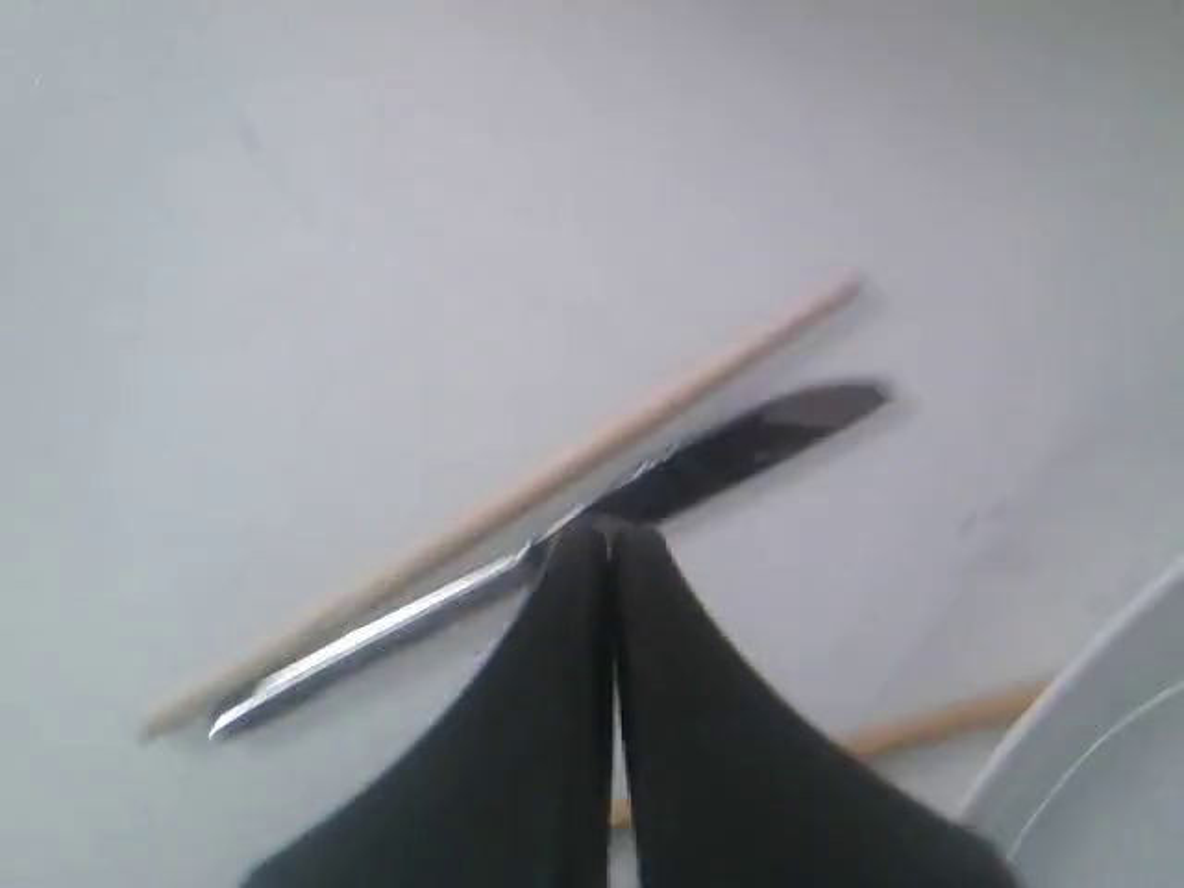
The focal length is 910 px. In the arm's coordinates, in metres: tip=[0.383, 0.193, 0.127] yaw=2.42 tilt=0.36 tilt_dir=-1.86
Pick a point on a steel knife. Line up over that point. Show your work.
Steel knife: pixel (731, 459)
Going straight down, the gripper lands at: (661, 514)
Error right in the image: about 0.018 m
Error up in the image: about 0.016 m
Image right, in the arm's axes = (cos(yaw), sin(yaw)) = (cos(2.42), sin(2.42)) = (-0.751, 0.661)
Image up, in the arm's axes = (-sin(yaw), cos(yaw)) = (-0.661, -0.751)
Move = error right * image right + error up * image up = 0.018 * (-0.751, 0.661) + 0.016 * (-0.661, -0.751) = (-0.024, 0.000) m
New position = tip + move = (0.383, 0.193) + (-0.024, 0.000) = (0.359, 0.193) m
Length of the move = sqrt((-0.024)^2 + 0.000^2) = 0.024 m
Lined up before the move (within 0.02 m)? 0.024 >= 0.02, so no
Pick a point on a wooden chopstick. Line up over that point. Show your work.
Wooden chopstick: pixel (518, 494)
Going straight down, the gripper lands at: (661, 514)
Error right in the image: about -0.039 m
Error up in the image: about 0.004 m
Image right, in the arm's axes = (cos(yaw), sin(yaw)) = (cos(2.42), sin(2.42)) = (-0.751, 0.661)
Image up, in the arm's axes = (-sin(yaw), cos(yaw)) = (-0.661, -0.751)
Move = error right * image right + error up * image up = -0.039 * (-0.751, 0.661) + 0.004 * (-0.661, -0.751) = (0.027, -0.029) m
New position = tip + move = (0.383, 0.193) + (0.027, -0.029) = (0.410, 0.164) m
Length of the move = sqrt(0.027^2 + (-0.029)^2) = 0.040 m
Lined up before the move (within 0.02 m)? 0.040 >= 0.02, so no
